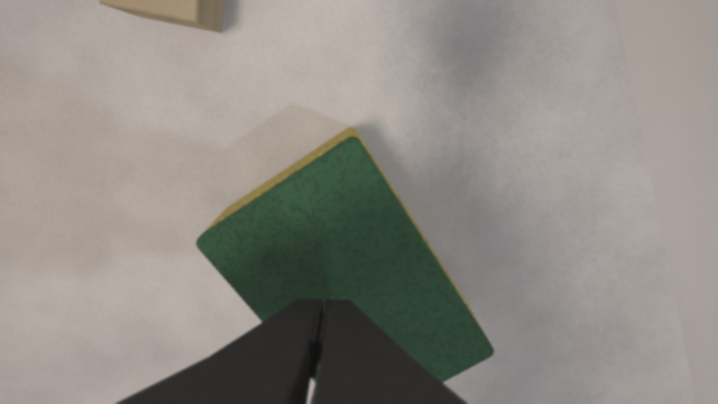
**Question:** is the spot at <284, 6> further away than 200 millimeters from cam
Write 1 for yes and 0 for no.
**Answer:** 0

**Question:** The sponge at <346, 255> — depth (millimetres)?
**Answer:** 118 millimeters

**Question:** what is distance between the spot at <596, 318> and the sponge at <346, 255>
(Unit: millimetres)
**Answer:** 127 millimeters

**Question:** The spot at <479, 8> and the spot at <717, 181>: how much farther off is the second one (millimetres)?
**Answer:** 26 millimeters

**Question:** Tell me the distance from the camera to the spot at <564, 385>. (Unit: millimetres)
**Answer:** 179 millimeters

